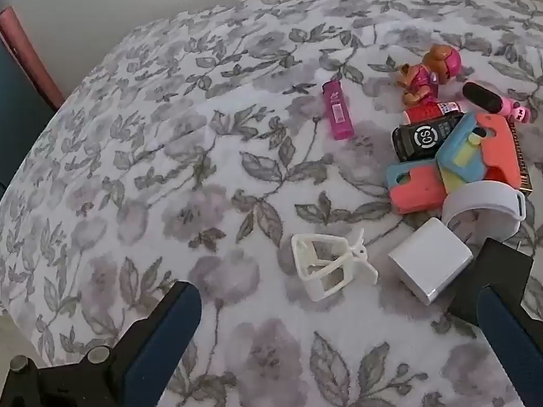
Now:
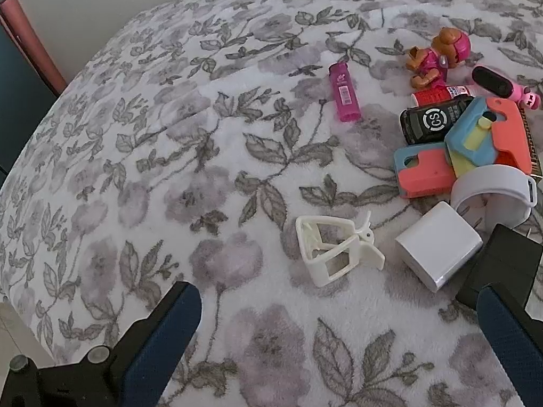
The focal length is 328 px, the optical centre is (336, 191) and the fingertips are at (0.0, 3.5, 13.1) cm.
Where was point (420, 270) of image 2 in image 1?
[412, 284]
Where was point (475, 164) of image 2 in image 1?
[465, 180]
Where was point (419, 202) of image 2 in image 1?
[411, 217]
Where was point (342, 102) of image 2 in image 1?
[335, 120]
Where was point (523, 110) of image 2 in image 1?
[513, 124]
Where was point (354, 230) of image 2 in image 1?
[347, 247]
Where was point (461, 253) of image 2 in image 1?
[453, 267]
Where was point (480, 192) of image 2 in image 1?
[471, 208]
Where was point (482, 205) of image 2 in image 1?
[472, 220]
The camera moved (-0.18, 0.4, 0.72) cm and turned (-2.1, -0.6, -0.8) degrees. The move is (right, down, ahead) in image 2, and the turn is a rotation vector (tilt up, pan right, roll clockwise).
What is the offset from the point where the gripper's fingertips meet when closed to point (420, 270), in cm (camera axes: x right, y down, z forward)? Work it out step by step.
Same point in image 1: (412, 284)
Lens distortion: small
With the camera's turn undone = (412, 284) rotated by (2.1, 0.6, 0.8) degrees = (414, 272)
Parallax in x = 414 − 420 = -6 px, too small to triangulate
Estimated depth ≈ 19.4 cm
Right of the camera ≈ 5.2 cm
Down from the camera ≈ 4.9 cm
Offset = (right, down, depth) − fingertips = (5.2, 4.9, 19.4) − (0.0, 3.5, 13.1) = (5.2, 1.4, 6.3) cm
If I closed now, would that point be between the fingertips? no
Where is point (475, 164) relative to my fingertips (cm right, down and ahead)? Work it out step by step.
Same point in image 1: (465, 180)
Lens distortion: small
With the camera's turn undone = (465, 180) rotated by (2.1, 0.6, 0.8) degrees = (469, 170)
Parallax in x = 469 − 475 = -6 px, too small to triangulate
Estimated depth ≈ 20.7 cm
Right of the camera ≈ 9.3 cm
Down from the camera ≈ -1.8 cm
Offset = (right, down, depth) − fingertips = (9.3, -1.8, 20.7) − (0.0, 3.5, 13.1) = (9.3, -5.3, 7.6) cm
If I closed now, would that point be between the fingertips? no
